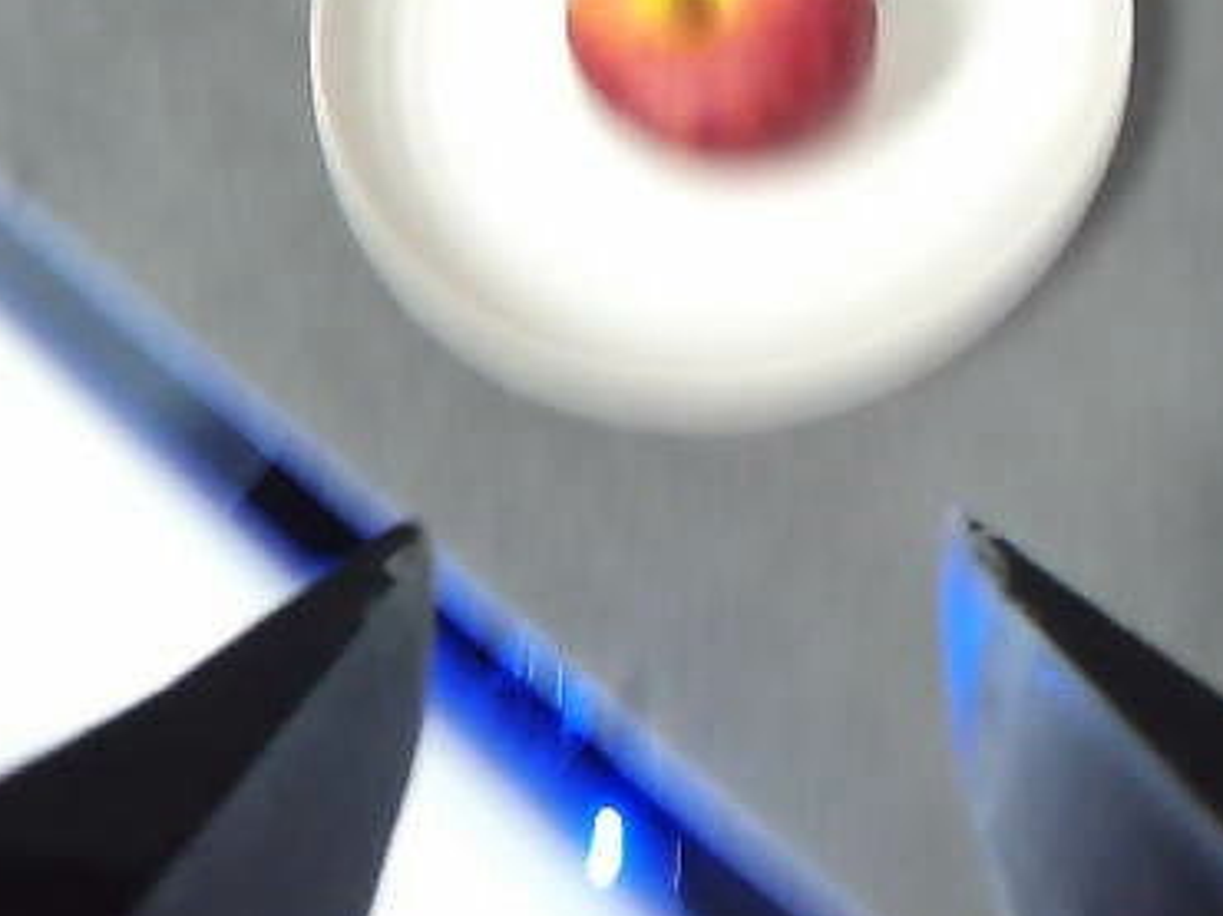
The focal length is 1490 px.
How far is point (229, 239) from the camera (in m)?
0.391
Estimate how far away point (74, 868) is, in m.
0.067
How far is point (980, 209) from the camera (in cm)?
35.7
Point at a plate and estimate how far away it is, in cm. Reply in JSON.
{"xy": [639, 282], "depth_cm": 37.0}
